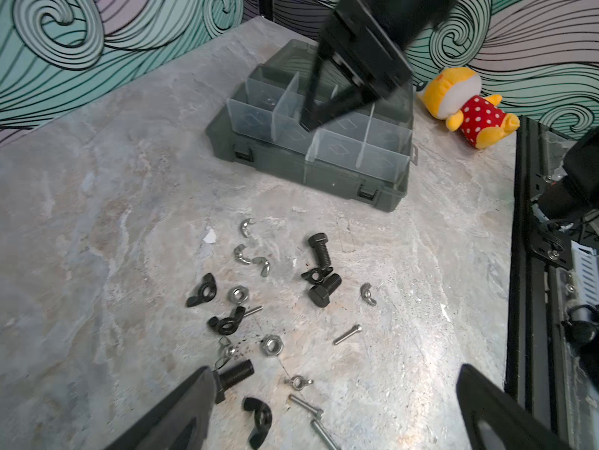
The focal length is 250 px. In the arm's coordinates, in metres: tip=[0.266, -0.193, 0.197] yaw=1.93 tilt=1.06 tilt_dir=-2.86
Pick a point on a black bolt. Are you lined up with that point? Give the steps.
Black bolt: at (320, 293)
Going straight down, the gripper lands at: (311, 394)
Error right in the picture ~ 0.004 m
Error up in the picture ~ 0.093 m
Picture right, in the arm's axes = (cos(yaw), sin(yaw)) = (cos(1.93), sin(1.93)) = (-0.352, 0.936)
Picture up, in the arm's axes = (-sin(yaw), cos(yaw)) = (-0.936, -0.352)
Move = error right * picture right + error up * picture up = 0.004 * (-0.352, 0.936) + 0.093 * (-0.936, -0.352) = (-0.088, -0.029) m
Target = tip + move = (0.266, -0.193) + (-0.088, -0.029) = (0.178, -0.222) m
Distance to move = sqrt((-0.088)**2 + (-0.029)**2) = 0.093 m
Lined up (within 0.02 m)? 0.093 >= 0.02, so no
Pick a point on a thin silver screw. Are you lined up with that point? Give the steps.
Thin silver screw: at (317, 427)
Going straight down, the gripper lands at: (311, 394)
Error right in the picture ~ 0.007 m
Error up in the picture ~ -0.025 m
Picture right, in the arm's axes = (cos(yaw), sin(yaw)) = (cos(1.93), sin(1.93)) = (-0.352, 0.936)
Picture up, in the arm's axes = (-sin(yaw), cos(yaw)) = (-0.936, -0.352)
Move = error right * picture right + error up * picture up = 0.007 * (-0.352, 0.936) + (-0.025) * (-0.936, -0.352) = (0.021, 0.015) m
Target = tip + move = (0.266, -0.193) + (0.021, 0.015) = (0.287, -0.178) m
Distance to move = sqrt(0.021**2 + 0.015**2) = 0.026 m
Lined up (within 0.02 m)? 0.026 >= 0.02, so no
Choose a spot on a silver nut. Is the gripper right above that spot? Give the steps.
Silver nut: at (272, 344)
Going straight down, the gripper lands at: (311, 394)
Error right in the picture ~ -0.045 m
Error up in the picture ~ 0.043 m
Picture right, in the arm's axes = (cos(yaw), sin(yaw)) = (cos(1.93), sin(1.93)) = (-0.352, 0.936)
Picture up, in the arm's axes = (-sin(yaw), cos(yaw)) = (-0.936, -0.352)
Move = error right * picture right + error up * picture up = -0.045 * (-0.352, 0.936) + 0.043 * (-0.936, -0.352) = (-0.024, -0.057) m
Target = tip + move = (0.266, -0.193) + (-0.024, -0.057) = (0.242, -0.250) m
Distance to move = sqrt((-0.024)**2 + (-0.057)**2) = 0.062 m
Lined up (within 0.02 m)? 0.062 >= 0.02, so no
